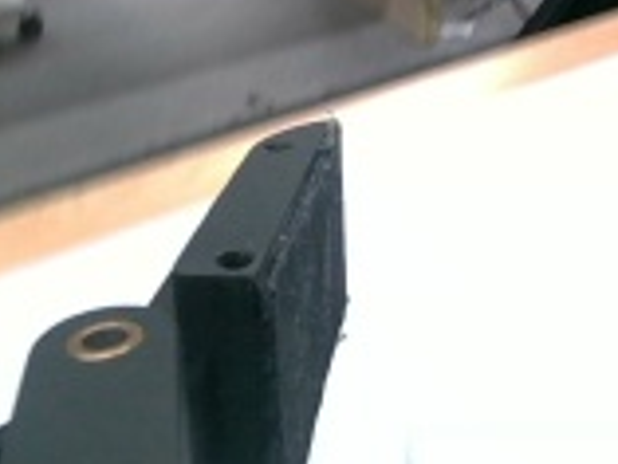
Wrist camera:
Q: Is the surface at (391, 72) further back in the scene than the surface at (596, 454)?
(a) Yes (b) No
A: a
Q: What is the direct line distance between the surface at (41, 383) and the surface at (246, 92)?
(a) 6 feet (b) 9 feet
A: a
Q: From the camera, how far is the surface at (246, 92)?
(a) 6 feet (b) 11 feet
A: a
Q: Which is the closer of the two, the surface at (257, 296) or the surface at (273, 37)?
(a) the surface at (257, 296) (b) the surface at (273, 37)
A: a
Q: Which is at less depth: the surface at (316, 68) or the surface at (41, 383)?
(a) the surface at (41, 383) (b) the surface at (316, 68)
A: a
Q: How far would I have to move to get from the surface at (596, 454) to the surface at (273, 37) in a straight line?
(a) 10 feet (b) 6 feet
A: b
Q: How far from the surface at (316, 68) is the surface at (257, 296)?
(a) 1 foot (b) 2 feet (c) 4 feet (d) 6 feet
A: d
